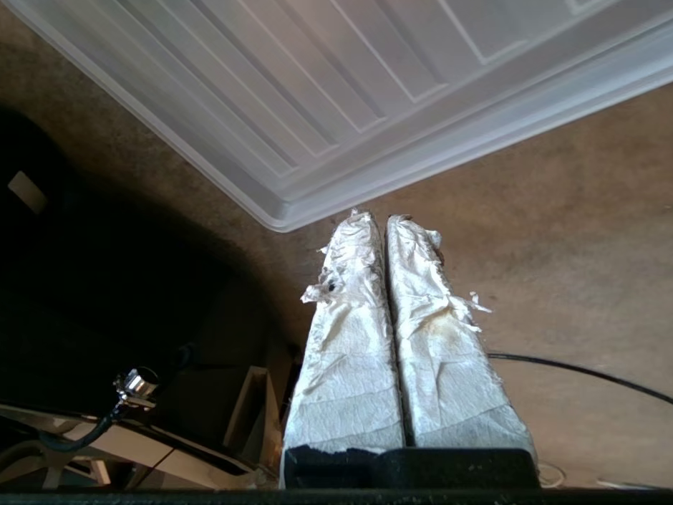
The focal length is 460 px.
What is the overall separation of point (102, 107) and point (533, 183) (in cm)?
34.1

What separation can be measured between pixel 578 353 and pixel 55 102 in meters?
0.568

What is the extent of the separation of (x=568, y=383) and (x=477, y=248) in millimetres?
306

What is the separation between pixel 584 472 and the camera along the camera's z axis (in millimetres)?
894

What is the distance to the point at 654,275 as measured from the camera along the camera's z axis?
0.345m

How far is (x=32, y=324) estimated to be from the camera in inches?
13.81

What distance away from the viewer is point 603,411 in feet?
2.007

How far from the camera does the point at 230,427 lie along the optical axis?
1.832 feet

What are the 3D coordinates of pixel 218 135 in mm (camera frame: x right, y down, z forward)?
(-66, -65, 258)

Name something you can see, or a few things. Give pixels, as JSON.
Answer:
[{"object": "thin black cable", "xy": [634, 386]}, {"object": "lid", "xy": [325, 104]}]

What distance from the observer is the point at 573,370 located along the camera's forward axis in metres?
0.537

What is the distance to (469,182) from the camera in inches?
12.73

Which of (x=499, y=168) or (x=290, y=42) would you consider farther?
(x=499, y=168)

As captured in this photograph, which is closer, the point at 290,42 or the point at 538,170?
the point at 290,42

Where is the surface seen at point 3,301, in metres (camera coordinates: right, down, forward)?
(-0.250, 0.037, 0.345)

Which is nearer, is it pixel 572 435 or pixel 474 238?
pixel 474 238

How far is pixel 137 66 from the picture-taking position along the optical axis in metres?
0.234

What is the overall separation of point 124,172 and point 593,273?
1.442 feet
